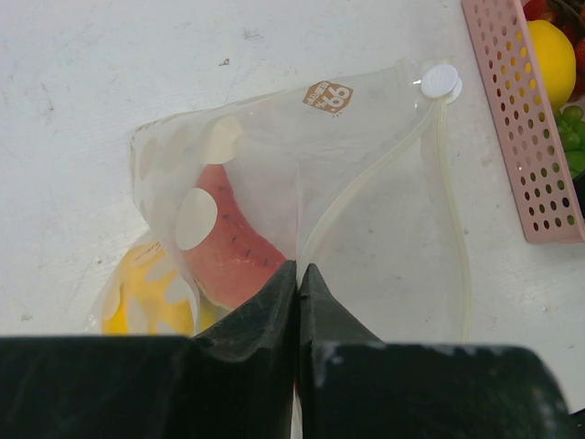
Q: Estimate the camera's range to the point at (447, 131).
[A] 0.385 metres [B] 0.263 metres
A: A
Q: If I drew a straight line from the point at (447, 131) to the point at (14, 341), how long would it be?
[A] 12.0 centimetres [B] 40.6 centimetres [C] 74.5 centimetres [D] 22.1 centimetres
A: B
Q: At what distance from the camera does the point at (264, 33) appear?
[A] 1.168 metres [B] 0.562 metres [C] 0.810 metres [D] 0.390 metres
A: D
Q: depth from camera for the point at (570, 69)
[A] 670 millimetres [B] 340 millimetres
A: B
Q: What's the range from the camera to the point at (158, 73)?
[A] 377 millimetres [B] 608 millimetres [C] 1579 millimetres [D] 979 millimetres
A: A
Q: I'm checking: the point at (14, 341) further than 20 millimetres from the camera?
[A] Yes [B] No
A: A
